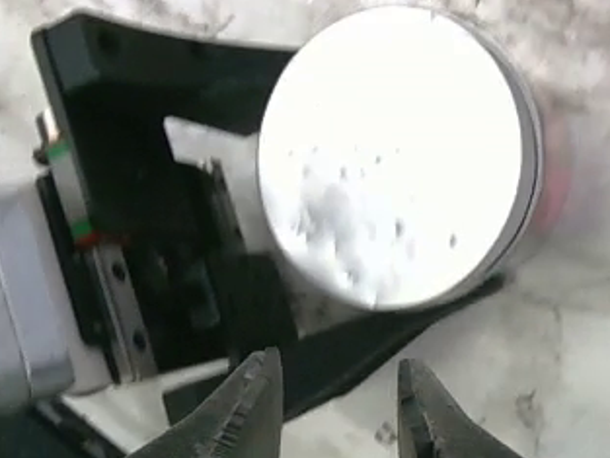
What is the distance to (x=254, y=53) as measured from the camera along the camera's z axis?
0.807 ft

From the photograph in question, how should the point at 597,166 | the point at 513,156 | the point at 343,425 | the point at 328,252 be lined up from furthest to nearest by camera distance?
the point at 343,425 > the point at 597,166 > the point at 328,252 > the point at 513,156

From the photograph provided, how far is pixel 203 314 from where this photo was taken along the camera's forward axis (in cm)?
25.0

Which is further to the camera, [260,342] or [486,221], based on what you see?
[260,342]

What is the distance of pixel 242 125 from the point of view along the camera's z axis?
27.9cm

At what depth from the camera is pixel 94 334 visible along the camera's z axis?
21.1cm

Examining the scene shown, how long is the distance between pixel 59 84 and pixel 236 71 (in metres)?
0.054

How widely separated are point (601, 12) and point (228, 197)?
146 mm

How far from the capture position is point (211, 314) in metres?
0.250

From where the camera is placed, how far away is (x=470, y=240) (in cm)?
19.6

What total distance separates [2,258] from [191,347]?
2.77 inches

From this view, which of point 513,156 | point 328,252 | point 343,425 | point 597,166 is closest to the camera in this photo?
point 513,156

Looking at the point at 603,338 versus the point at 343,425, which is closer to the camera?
the point at 603,338

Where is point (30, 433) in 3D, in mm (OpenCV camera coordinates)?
(-140, 105, 394)

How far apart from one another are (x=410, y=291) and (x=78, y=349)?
0.089 meters

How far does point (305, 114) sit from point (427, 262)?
0.056m

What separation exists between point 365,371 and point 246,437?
0.429 ft

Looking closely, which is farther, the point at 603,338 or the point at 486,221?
the point at 603,338

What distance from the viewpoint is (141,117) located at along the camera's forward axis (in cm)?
24.0

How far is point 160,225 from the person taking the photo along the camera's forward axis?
0.232 meters

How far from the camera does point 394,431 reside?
28.6cm

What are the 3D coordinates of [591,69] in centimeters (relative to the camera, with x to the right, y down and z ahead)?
(9.3, -5.2, 24.5)

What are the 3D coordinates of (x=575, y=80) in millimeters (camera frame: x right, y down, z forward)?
(89, -49, 248)
